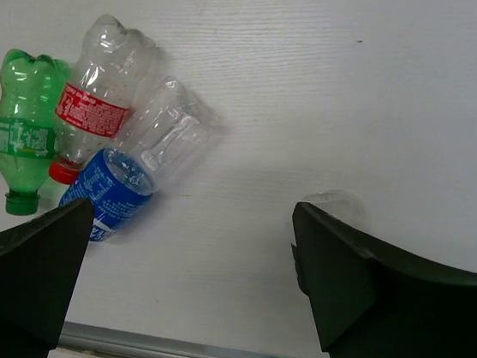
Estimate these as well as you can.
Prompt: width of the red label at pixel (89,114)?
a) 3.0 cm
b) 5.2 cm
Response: a

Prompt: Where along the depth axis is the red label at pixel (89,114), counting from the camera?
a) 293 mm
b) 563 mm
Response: a

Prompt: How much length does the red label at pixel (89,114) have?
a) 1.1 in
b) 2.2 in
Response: b

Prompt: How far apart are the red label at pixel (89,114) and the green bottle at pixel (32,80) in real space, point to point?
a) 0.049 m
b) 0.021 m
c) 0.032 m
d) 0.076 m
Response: d

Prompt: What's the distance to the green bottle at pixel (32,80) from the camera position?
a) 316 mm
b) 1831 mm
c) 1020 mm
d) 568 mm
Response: a

